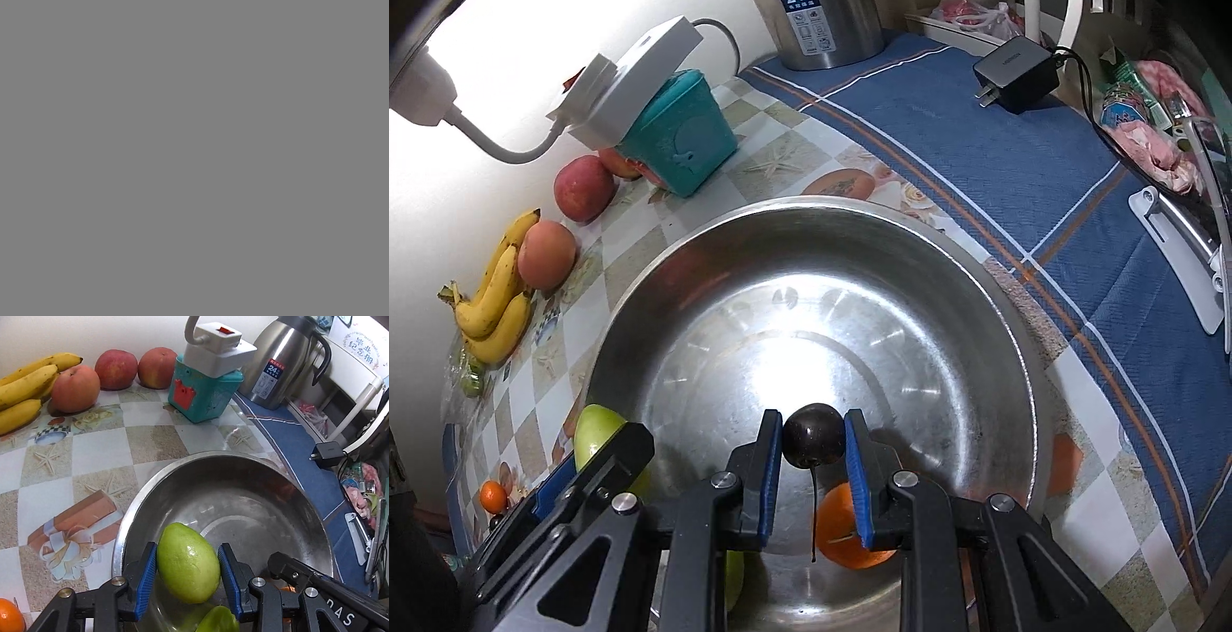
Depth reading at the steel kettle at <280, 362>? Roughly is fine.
30 centimeters

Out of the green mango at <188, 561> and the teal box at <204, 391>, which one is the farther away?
the teal box

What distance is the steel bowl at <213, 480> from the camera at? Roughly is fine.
19 centimeters

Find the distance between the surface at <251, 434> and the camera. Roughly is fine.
29 centimeters

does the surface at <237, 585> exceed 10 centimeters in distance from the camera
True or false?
false

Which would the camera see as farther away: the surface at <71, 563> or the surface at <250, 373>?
the surface at <250, 373>

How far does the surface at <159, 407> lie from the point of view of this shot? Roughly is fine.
26 centimeters

